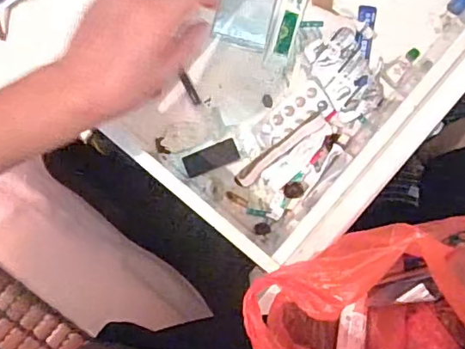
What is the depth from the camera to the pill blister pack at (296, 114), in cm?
61.9
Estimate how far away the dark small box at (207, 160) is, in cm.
61.4
